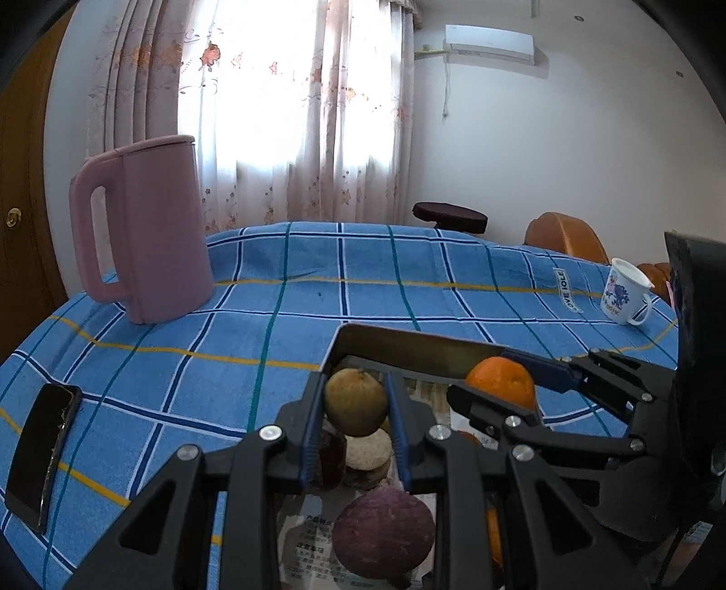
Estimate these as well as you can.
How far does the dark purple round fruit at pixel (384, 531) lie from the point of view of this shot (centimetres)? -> roughly 8cm
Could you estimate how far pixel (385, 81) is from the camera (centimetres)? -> roughly 154cm
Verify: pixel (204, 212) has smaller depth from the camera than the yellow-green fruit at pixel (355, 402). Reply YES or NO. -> NO
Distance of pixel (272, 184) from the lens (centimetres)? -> roughly 111cm
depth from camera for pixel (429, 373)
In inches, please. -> roughly 9in
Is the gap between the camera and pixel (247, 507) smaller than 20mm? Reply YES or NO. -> NO
